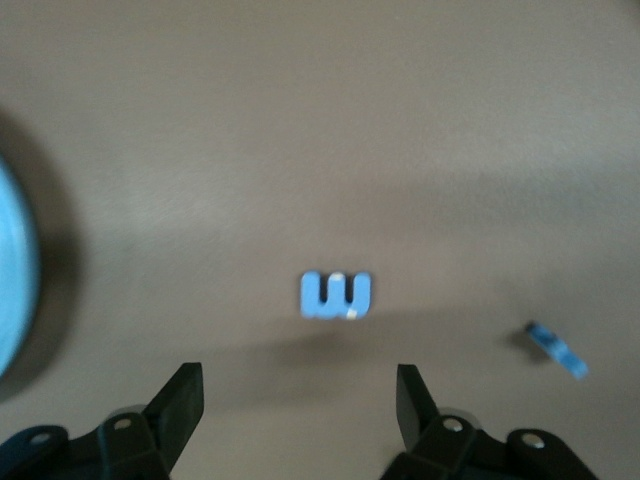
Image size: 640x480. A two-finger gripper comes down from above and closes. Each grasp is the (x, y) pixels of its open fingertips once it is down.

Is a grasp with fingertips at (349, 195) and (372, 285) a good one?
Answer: No

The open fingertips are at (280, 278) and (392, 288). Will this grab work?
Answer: Yes

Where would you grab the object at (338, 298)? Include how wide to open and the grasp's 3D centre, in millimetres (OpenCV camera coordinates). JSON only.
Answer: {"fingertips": [[332, 334], [338, 252]], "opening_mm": 45, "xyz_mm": [7, 27, 208]}

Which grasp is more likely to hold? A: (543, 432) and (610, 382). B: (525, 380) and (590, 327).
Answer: B

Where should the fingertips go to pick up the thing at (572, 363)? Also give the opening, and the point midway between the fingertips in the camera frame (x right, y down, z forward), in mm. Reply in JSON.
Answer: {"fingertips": [[527, 364], [573, 326]], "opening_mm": 31, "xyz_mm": [119, 53, 202]}

